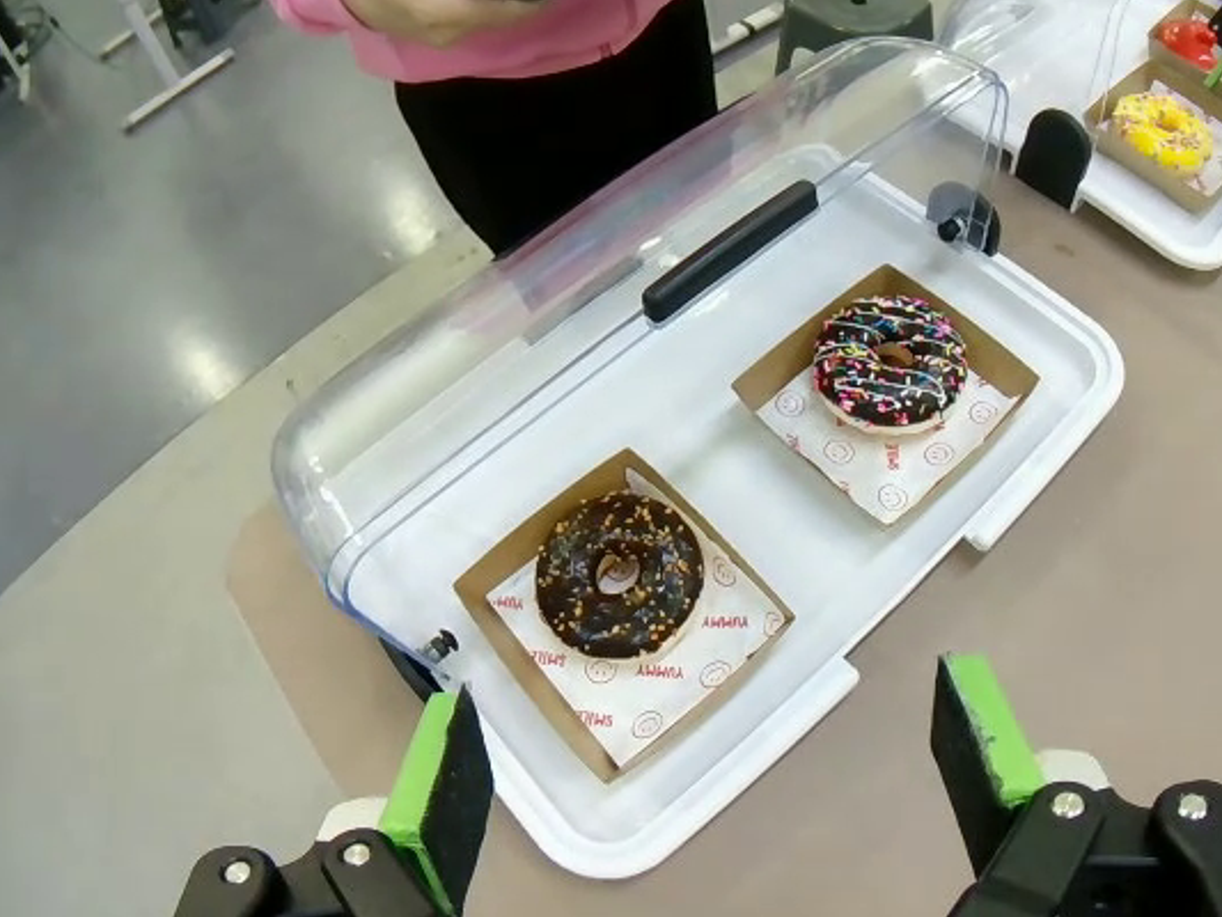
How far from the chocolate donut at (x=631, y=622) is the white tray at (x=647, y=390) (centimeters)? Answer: 16.3 cm
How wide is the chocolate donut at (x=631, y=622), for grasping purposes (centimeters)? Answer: 9.1 cm
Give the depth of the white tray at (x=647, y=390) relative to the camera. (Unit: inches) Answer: 20.8 in
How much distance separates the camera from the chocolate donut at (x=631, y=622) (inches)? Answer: 16.7 in
